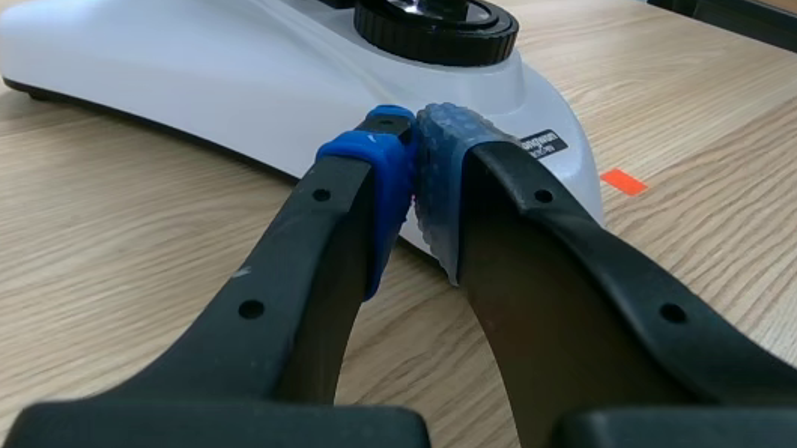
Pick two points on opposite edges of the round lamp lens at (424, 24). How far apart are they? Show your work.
True span ≈ 6.0 cm
Endpoints: (356, 11), (513, 42)
Span in pixels = √((513 − 356)² + (42 − 11)²) = 160 px
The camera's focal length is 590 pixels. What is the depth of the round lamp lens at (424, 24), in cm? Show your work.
Distance = focal length × true span / span in pixels = 590 × 6.0 / 160 = 22.1 cm
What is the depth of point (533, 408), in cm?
9.0
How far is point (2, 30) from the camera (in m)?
0.274
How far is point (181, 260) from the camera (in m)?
0.213
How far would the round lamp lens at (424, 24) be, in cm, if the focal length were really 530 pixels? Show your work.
Distance = focal length × true span / span in pixels = 530 × 6.0 / 160 = 19.9 cm
